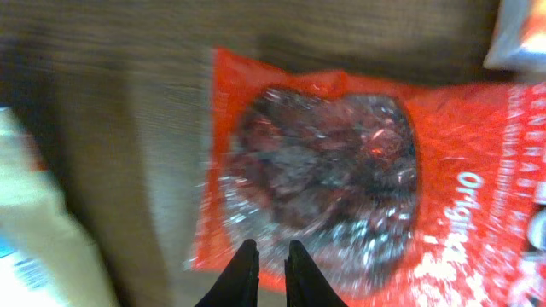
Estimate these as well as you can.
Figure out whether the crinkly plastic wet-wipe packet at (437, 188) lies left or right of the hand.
right

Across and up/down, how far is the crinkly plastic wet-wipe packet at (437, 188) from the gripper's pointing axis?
5.5 cm to the right, then 2.2 cm up

